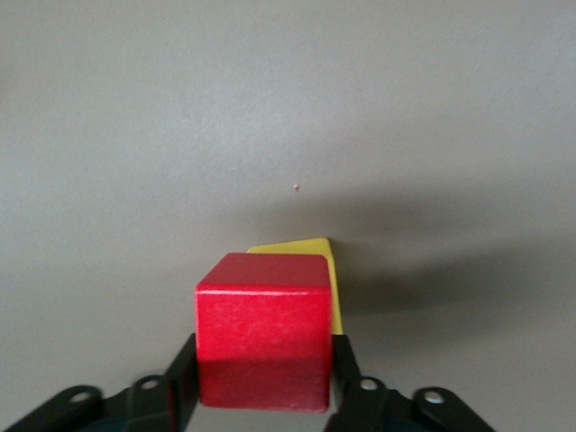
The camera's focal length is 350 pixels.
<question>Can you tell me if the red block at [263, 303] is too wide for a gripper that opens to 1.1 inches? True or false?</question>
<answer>true</answer>
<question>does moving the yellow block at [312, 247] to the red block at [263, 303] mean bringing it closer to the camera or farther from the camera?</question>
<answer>closer</answer>
